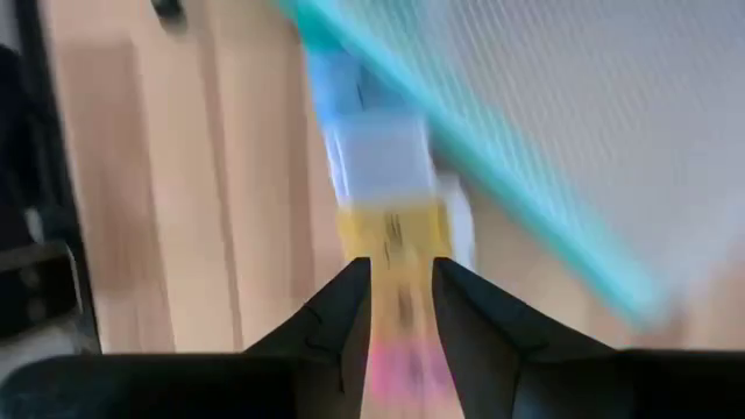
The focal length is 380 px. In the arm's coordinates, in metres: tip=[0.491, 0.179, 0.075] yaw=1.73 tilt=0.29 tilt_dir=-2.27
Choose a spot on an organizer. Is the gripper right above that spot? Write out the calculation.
Organizer: at (390, 234)
Spot straight below the gripper: (419, 241)
Gap right in the image ≈ -0.012 m
Gap up in the image ≈ 0.002 m
Image right, in the arm's axes = (cos(yaw), sin(yaw)) = (cos(1.73), sin(1.73)) = (-0.159, 0.987)
Image up, in the arm's axes = (-sin(yaw), cos(yaw)) = (-0.987, -0.159)
Move = gap right × image right + gap up × image up = -0.012 × (-0.159, 0.987) + 0.002 × (-0.987, -0.159) = (0.000, -0.012) m
New position = tip + move = (0.491, 0.179) + (0.000, -0.012) = (0.491, 0.167) m
Length of the move = √(0.000² + (-0.012)²) = 0.012 m
Lined up (within 0.02 m)? 0.012 < 0.02, so yes
